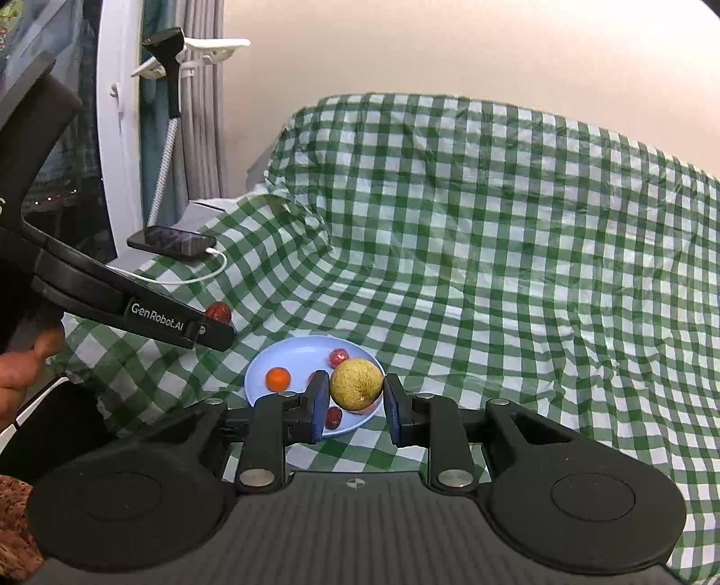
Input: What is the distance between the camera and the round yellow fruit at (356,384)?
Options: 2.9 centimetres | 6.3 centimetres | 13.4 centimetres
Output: 13.4 centimetres
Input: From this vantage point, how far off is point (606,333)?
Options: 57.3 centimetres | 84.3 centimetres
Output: 57.3 centimetres
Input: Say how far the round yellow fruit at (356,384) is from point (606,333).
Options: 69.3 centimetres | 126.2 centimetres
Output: 69.3 centimetres
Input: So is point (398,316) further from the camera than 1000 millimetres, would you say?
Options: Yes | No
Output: No
